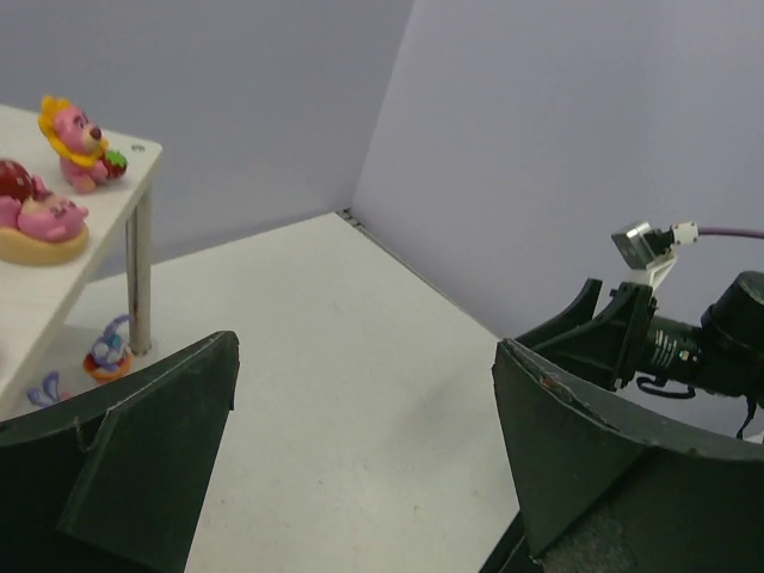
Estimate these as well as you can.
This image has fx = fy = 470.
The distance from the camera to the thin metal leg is 0.482 metres.
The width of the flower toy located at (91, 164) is 0.035 metres.
